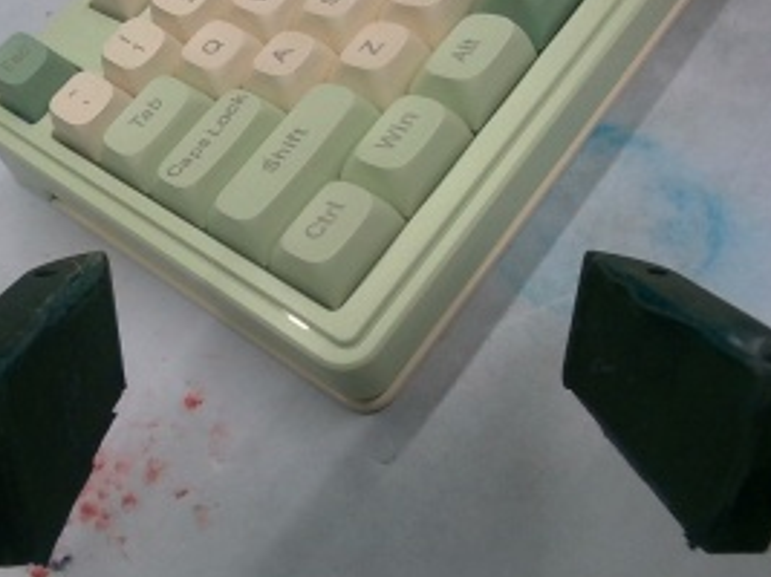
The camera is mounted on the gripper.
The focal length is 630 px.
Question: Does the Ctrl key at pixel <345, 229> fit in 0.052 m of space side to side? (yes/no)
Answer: yes

